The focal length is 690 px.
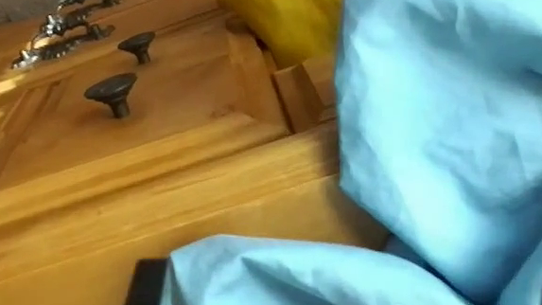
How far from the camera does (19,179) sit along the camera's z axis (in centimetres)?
36.0

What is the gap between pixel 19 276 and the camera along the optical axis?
0.31 meters

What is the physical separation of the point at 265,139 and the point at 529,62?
0.385ft

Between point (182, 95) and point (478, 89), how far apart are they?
0.17 m

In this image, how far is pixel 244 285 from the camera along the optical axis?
11.07 inches

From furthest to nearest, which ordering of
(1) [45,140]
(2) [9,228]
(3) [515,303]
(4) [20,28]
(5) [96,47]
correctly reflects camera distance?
(4) [20,28], (5) [96,47], (1) [45,140], (2) [9,228], (3) [515,303]

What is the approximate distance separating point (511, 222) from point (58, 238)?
20.4cm

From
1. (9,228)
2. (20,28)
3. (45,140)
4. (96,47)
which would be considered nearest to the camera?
(9,228)

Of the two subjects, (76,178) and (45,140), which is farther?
(45,140)

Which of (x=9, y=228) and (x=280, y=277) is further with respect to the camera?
(x=9, y=228)

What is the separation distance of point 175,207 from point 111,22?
1.713 ft

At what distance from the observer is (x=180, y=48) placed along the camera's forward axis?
51.4 cm

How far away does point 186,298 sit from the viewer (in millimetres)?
280

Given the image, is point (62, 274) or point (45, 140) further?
point (45, 140)

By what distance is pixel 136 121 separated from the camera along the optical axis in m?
0.39

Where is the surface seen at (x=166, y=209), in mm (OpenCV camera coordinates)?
(-47, 26, 308)

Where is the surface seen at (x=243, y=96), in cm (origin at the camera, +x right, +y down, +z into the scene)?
(-1.5, -3.0, 37.4)

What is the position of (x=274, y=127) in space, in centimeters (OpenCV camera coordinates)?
(0.1, -1.2, 33.5)

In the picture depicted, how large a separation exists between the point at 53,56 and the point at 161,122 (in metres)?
0.36

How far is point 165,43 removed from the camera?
55.0 cm

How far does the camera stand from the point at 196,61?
469 mm

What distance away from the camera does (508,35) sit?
0.926 ft

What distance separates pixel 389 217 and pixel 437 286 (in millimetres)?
36
